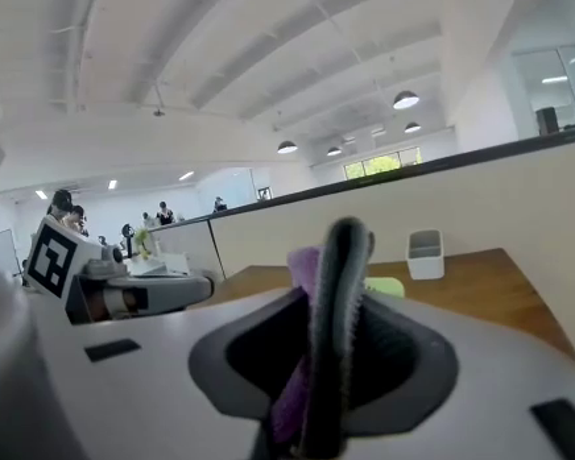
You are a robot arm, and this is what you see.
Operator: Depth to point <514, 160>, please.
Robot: Approx. 0.28 metres
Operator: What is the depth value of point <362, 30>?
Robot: Approx. 2.19 metres
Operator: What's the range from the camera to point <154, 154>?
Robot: Approx. 4.02 metres
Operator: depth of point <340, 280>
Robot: Approx. 0.09 metres
